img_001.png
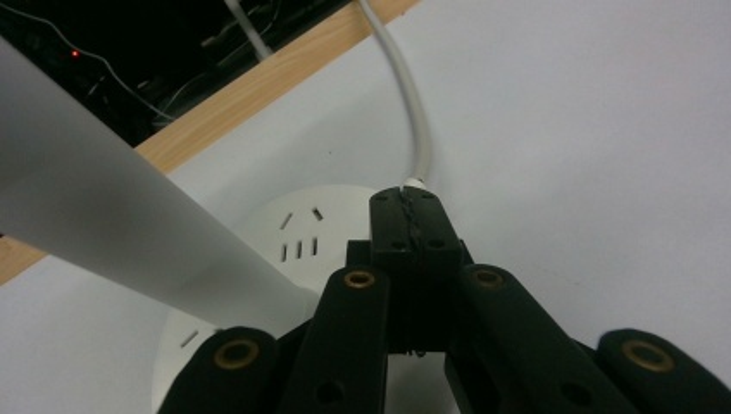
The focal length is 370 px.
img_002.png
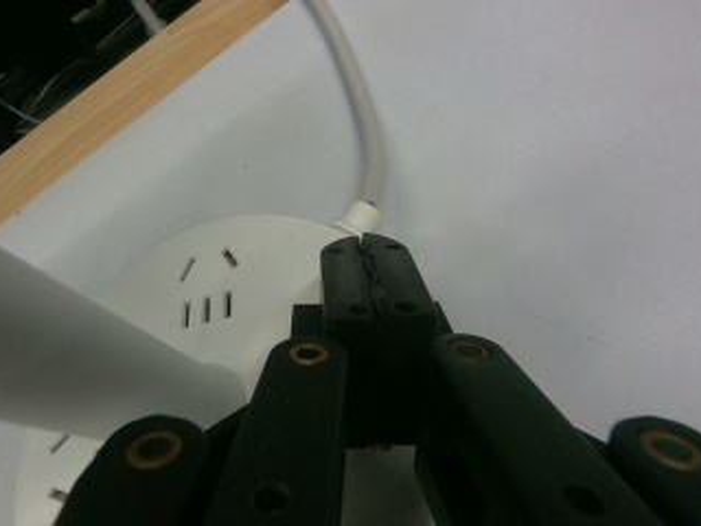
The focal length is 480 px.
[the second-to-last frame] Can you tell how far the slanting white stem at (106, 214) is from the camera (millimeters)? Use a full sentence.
The slanting white stem at (106, 214) appears at a camera distance of 63 millimetres.

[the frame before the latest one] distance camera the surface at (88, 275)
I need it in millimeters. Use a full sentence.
The z-distance from the camera to the surface at (88, 275) is 225 millimetres.

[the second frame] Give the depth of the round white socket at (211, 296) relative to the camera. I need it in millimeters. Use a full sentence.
The round white socket at (211, 296) sits 125 millimetres from the camera.

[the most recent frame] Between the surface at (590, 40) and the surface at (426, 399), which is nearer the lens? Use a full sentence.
In the comparison between the surface at (426, 399) and the surface at (590, 40), the closer to the camera is the surface at (426, 399).

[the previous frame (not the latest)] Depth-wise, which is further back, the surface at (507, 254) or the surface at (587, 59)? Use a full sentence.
In terms of distance to the camera, between the surface at (507, 254) and the surface at (587, 59) the larger belongs to the surface at (587, 59).

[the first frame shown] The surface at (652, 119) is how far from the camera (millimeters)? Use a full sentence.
The surface at (652, 119) has a depth from the camera of 151 millimetres.

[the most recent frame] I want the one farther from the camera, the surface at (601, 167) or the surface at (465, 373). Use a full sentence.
Between the surface at (601, 167) and the surface at (465, 373), the greater distance from the camera belongs to the surface at (601, 167).

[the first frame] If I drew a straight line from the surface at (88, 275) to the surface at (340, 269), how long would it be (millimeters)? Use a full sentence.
The distance of the surface at (88, 275) from the surface at (340, 269) is about 223 millimetres.

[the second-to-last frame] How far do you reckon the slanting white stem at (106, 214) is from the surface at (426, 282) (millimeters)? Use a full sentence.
The direct distance between the slanting white stem at (106, 214) and the surface at (426, 282) works out to 61 millimetres.

